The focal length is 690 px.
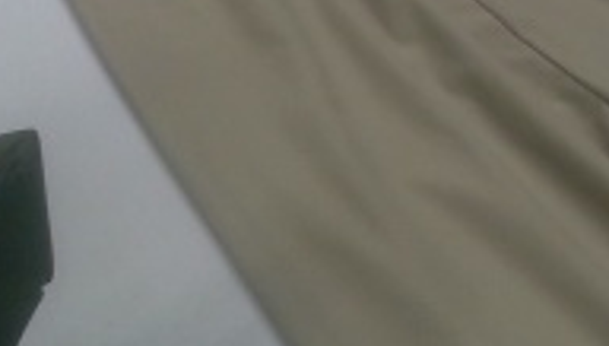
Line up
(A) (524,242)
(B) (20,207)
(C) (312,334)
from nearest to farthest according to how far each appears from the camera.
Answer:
(B) (20,207) → (C) (312,334) → (A) (524,242)

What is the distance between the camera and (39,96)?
19.4 cm

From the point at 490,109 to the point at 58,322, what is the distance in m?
0.15

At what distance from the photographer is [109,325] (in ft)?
0.52

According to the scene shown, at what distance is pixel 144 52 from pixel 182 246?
71 mm

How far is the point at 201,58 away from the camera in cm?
21.7

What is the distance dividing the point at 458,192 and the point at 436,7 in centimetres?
8.6

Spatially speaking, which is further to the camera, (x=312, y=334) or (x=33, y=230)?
(x=312, y=334)

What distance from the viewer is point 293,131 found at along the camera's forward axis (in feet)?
0.68

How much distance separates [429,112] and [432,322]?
0.07m

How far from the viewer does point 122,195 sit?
180 mm

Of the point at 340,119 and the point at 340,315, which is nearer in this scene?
the point at 340,315

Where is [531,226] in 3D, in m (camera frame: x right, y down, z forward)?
(0.065, 0.015, 0.202)

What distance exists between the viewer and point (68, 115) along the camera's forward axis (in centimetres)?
19.2

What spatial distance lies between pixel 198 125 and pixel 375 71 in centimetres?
6.6

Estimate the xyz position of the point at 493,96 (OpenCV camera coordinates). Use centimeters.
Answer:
(6.3, -2.6, 23.3)

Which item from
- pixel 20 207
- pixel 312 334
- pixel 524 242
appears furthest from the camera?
pixel 524 242

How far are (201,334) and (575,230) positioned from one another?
11.3 centimetres

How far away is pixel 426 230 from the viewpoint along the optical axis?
194 millimetres

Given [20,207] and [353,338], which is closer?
[20,207]

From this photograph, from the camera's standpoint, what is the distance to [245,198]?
0.615 ft

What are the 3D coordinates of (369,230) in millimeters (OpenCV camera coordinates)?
(17, 15, 190)

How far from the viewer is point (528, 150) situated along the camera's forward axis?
221mm
